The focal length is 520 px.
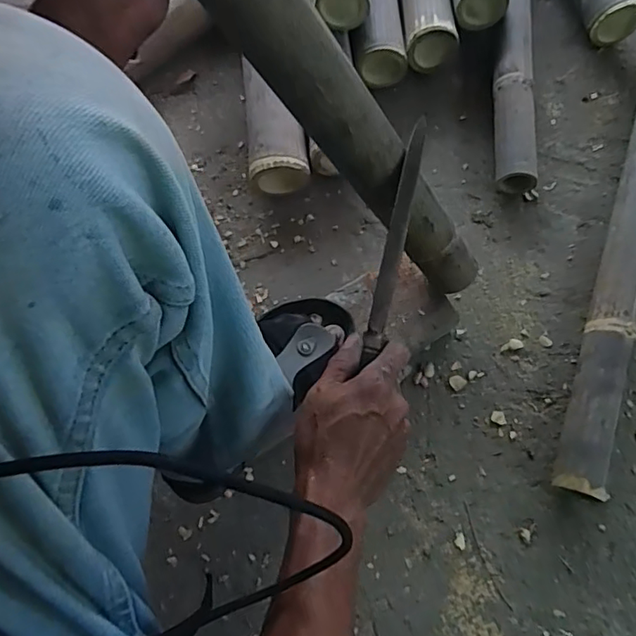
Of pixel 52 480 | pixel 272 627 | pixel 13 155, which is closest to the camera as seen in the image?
pixel 13 155

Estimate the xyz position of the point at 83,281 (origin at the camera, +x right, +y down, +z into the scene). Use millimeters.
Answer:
(-78, -13, 181)

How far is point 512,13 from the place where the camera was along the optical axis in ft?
2.720

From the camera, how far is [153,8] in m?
0.333

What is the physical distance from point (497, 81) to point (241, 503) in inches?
28.06

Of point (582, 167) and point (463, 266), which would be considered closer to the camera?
point (463, 266)

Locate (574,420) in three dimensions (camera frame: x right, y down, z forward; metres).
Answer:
(0.309, 0.123, 0.617)

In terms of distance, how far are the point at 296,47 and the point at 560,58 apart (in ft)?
2.246

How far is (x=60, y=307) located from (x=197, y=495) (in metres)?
0.477

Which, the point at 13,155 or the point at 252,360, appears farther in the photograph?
the point at 252,360

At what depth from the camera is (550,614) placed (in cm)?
59.7

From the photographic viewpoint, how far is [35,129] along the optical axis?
0.153m

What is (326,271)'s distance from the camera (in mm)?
761

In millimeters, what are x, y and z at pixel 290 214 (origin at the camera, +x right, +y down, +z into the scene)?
(-39, -157, 796)

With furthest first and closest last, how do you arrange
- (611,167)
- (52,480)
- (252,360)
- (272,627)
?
(611,167) > (252,360) > (272,627) > (52,480)

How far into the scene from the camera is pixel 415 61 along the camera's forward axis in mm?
839

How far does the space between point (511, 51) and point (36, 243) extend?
84.1 cm

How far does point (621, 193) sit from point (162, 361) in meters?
0.725

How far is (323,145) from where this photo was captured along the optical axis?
467 millimetres

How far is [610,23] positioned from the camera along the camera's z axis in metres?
0.829

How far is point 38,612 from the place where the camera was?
11.79 inches

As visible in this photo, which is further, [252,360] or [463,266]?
[463,266]

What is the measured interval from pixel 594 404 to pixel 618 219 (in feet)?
0.899
